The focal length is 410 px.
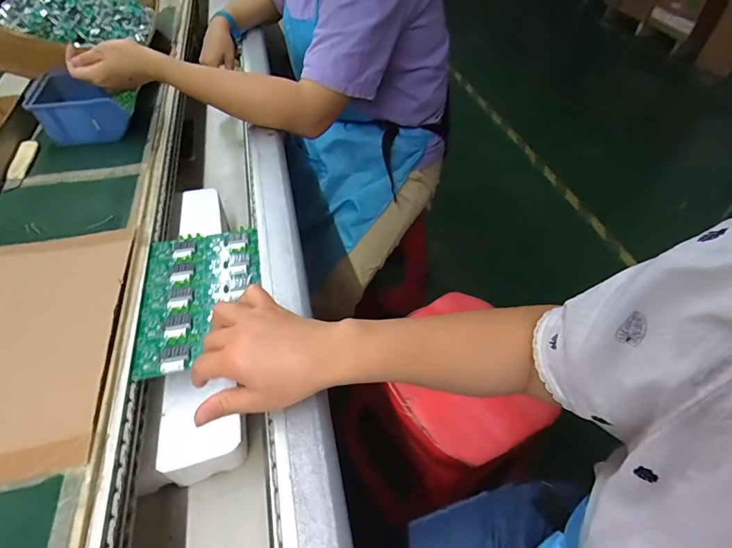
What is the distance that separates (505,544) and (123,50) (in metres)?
0.79

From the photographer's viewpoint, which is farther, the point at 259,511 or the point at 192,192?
the point at 192,192

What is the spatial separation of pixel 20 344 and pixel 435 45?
781mm

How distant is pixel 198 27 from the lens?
1.25 metres

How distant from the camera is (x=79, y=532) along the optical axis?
296 mm

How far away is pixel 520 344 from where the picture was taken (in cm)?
35.6

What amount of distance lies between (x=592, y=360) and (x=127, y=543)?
0.38m

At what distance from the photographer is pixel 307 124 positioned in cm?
64.5

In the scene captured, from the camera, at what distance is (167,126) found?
67.6 cm

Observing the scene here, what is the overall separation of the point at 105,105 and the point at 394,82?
484mm

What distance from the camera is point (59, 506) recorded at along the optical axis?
302mm

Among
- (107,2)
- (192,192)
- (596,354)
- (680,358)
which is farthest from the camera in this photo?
(107,2)

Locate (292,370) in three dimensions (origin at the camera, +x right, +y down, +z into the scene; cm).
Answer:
(-5.9, 7.8, 32.7)

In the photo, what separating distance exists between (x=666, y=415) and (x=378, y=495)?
0.74m

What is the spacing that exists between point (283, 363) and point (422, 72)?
26.20 inches

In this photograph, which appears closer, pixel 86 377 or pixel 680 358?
pixel 680 358

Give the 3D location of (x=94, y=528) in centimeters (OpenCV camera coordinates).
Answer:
(-20.2, 18.9, 30.2)

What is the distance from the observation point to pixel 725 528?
0.20 m

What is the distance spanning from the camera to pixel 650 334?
0.789 feet

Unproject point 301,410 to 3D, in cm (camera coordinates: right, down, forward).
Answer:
(-5.6, 11.8, 35.2)

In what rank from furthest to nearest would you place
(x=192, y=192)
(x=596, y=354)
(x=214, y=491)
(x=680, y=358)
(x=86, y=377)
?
1. (x=192, y=192)
2. (x=214, y=491)
3. (x=86, y=377)
4. (x=596, y=354)
5. (x=680, y=358)

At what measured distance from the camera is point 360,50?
639mm

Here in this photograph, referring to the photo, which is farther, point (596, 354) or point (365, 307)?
point (365, 307)
